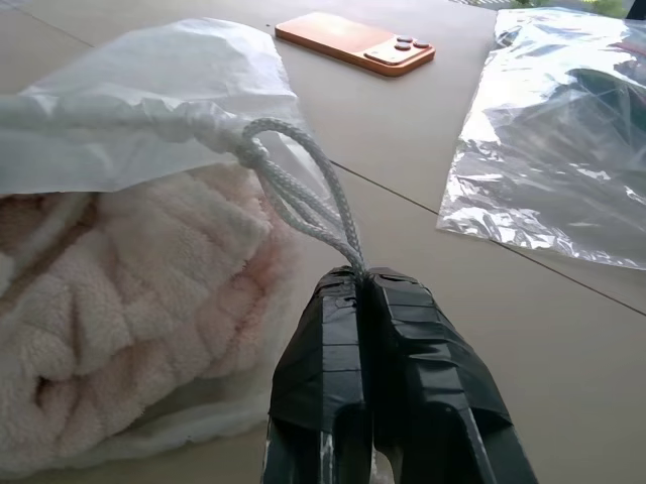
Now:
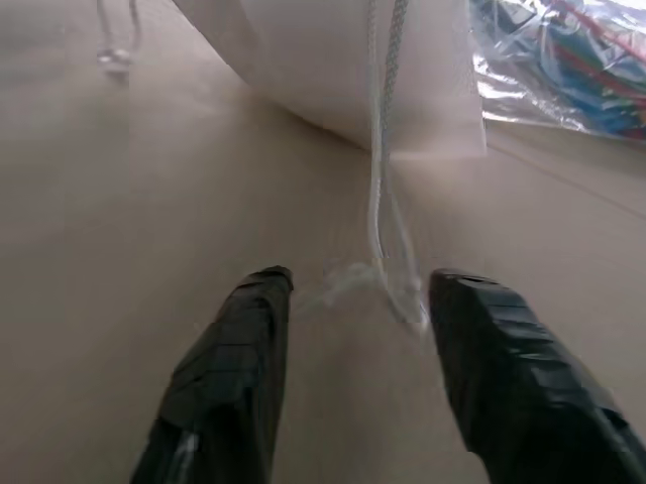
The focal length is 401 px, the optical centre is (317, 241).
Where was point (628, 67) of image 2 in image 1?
out of view
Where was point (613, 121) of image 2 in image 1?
out of view
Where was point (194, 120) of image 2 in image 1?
hidden
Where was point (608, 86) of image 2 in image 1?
out of view
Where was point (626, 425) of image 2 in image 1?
on the gripper
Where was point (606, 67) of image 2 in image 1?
out of view
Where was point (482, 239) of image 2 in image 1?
out of view
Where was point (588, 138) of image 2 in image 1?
out of view
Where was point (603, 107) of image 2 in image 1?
out of view
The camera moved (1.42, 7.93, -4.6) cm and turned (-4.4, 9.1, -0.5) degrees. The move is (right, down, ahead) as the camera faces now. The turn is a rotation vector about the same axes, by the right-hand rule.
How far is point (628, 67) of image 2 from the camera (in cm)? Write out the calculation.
Same point in image 1: out of view, so can't triangulate
Estimated depth ≈ 27.3 cm
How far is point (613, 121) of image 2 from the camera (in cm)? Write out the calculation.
Same point in image 1: out of view, so can't triangulate
Estimated depth ≈ 27.6 cm
